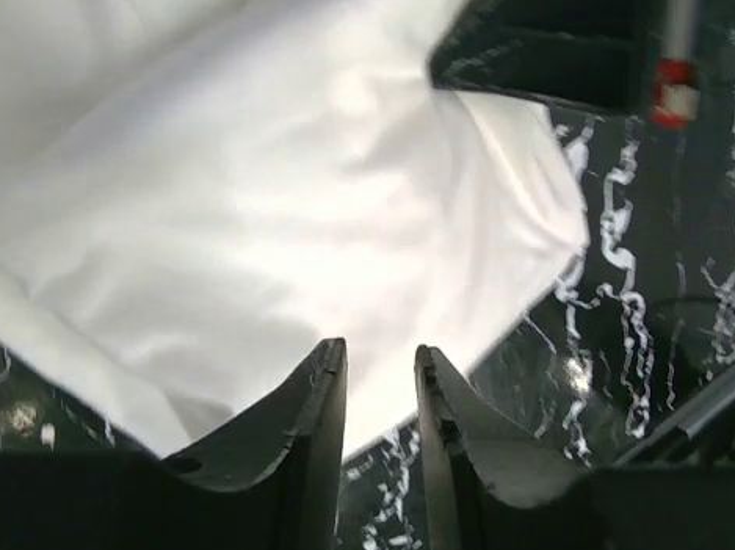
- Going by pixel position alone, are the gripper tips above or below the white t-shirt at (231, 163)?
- below
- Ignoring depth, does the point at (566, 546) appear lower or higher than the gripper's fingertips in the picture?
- lower
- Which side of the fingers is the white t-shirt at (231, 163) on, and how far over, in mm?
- left 46 mm
